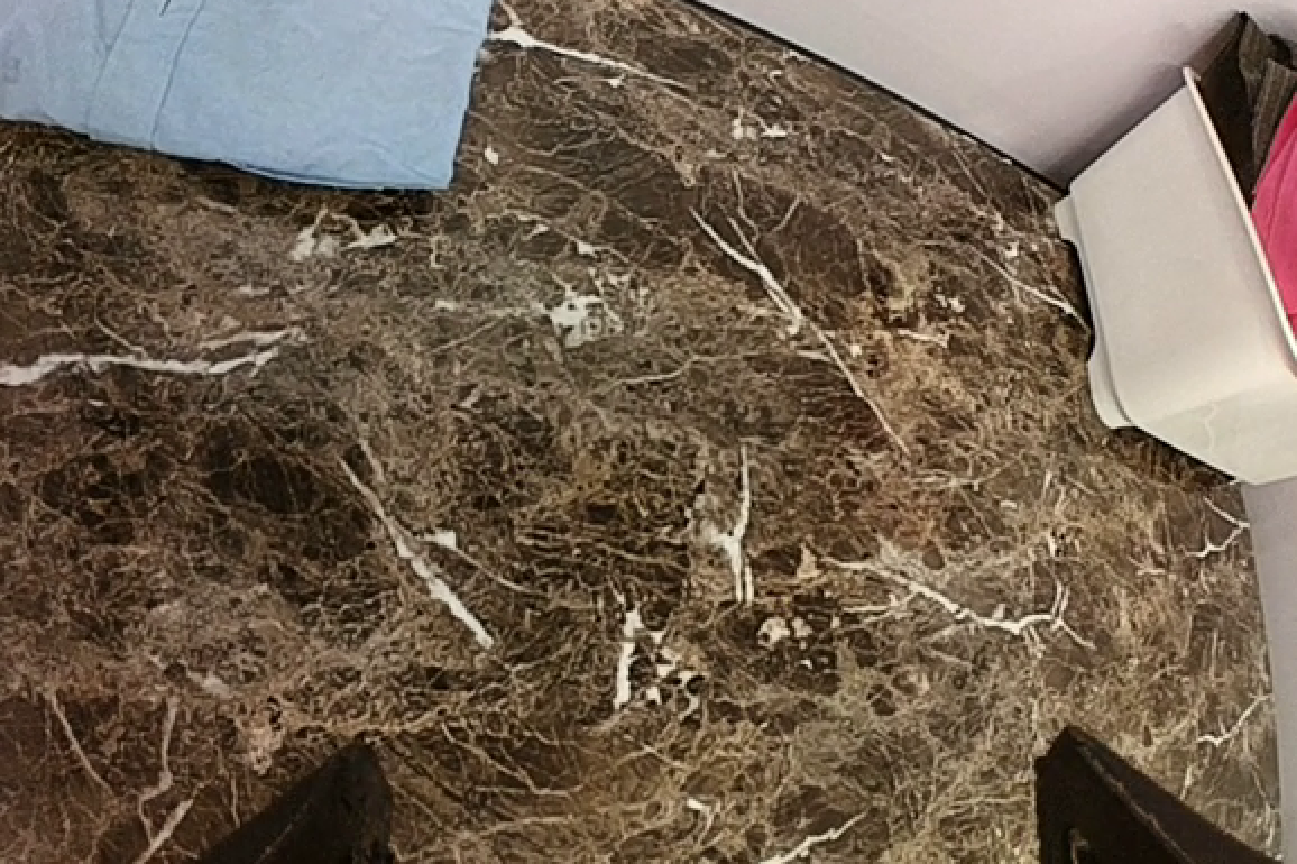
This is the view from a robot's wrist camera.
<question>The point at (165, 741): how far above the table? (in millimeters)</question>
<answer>About 0 millimetres</answer>
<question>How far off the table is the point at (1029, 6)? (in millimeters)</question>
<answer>About 113 millimetres</answer>
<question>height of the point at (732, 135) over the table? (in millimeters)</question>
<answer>About 0 millimetres</answer>
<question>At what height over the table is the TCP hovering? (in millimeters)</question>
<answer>About 183 millimetres</answer>
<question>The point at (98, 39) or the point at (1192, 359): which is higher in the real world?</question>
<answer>The point at (1192, 359)</answer>
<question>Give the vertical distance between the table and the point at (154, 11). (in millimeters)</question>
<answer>About 39 millimetres</answer>
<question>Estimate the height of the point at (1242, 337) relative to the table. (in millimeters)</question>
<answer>About 137 millimetres</answer>
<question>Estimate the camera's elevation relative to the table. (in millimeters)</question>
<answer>About 274 millimetres</answer>
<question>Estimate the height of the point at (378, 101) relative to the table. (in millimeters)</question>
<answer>About 35 millimetres</answer>
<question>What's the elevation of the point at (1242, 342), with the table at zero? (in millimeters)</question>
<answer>About 135 millimetres</answer>
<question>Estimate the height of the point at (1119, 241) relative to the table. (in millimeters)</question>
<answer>About 58 millimetres</answer>
